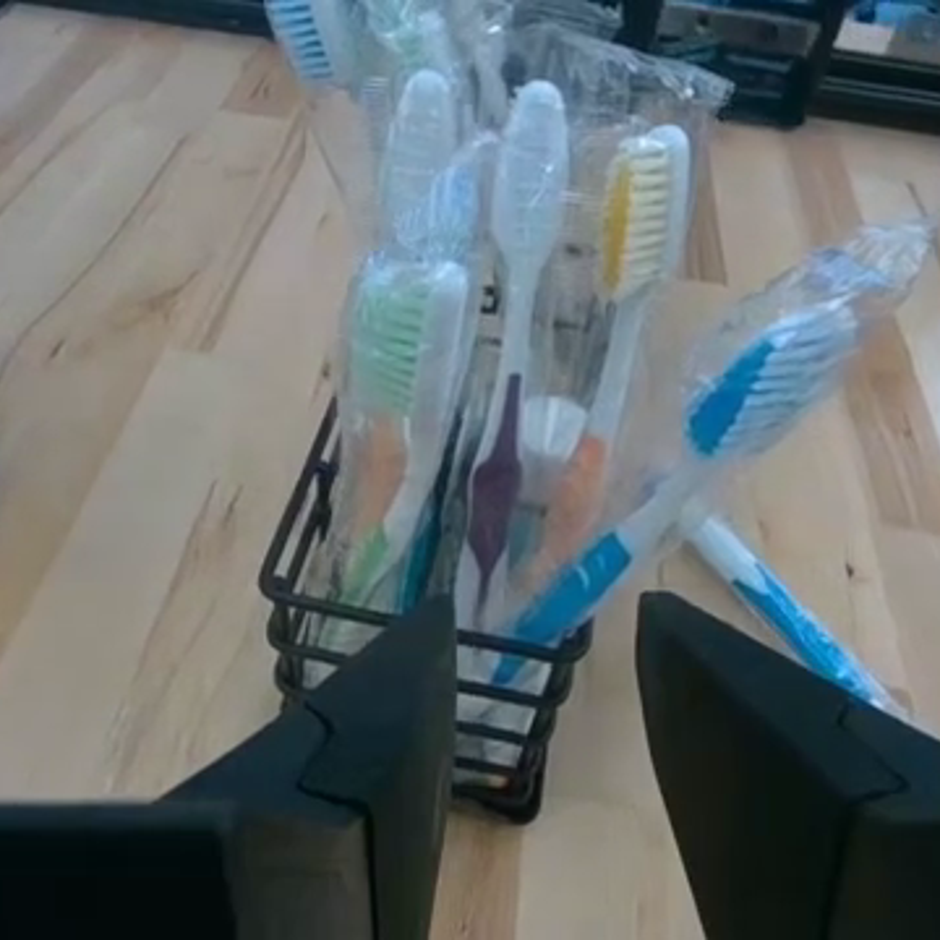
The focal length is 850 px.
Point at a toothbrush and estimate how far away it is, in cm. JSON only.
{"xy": [528, 199], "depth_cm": 15.4}
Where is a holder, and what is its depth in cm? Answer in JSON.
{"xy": [510, 795], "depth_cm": 24.9}
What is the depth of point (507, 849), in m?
0.25
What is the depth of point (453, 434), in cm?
17.6
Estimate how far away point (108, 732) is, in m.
0.26
